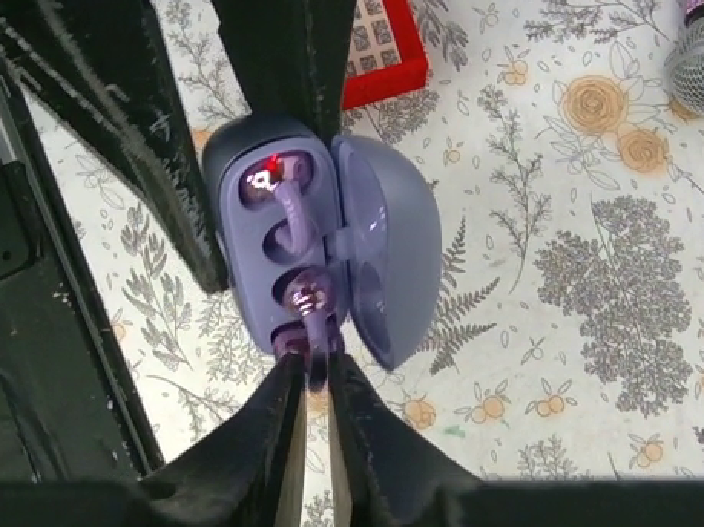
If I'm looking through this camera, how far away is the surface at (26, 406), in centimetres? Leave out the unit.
40.4
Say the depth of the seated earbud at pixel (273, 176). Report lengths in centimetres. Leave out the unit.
13.8
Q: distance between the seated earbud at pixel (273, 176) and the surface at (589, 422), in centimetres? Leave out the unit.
32.0
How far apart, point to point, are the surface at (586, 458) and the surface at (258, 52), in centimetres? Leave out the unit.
32.3
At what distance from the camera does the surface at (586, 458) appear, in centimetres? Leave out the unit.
39.1
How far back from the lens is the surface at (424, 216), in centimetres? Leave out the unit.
14.1
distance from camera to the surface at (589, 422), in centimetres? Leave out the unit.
39.4
